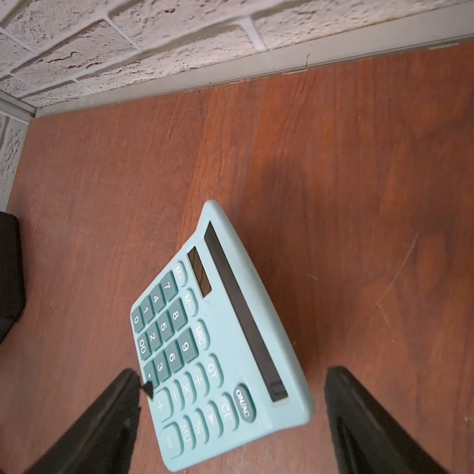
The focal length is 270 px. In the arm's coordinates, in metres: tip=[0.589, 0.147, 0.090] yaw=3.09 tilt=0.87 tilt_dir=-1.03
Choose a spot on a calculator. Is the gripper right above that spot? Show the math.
Calculator: pixel (220, 366)
Where the gripper would land: (310, 350)
Offset right in the image ≈ -0.029 m
Offset up in the image ≈ -0.003 m
Image right, in the arm's axes = (cos(yaw), sin(yaw)) = (cos(3.09), sin(3.09)) = (-0.999, 0.052)
Image up, in the arm's axes = (-sin(yaw), cos(yaw)) = (-0.052, -0.999)
Move = offset right · image right + offset up · image up = -0.029 · (-0.999, 0.052) + (-0.003) · (-0.052, -0.999) = (0.029, 0.001) m
Target = tip + move = (0.589, 0.147) + (0.029, 0.001) = (0.618, 0.148) m
Distance to move = √(0.029² + 0.001²) = 0.029 m
Lined up (within 0.02 m)? 0.029 ≥ 0.02, so no
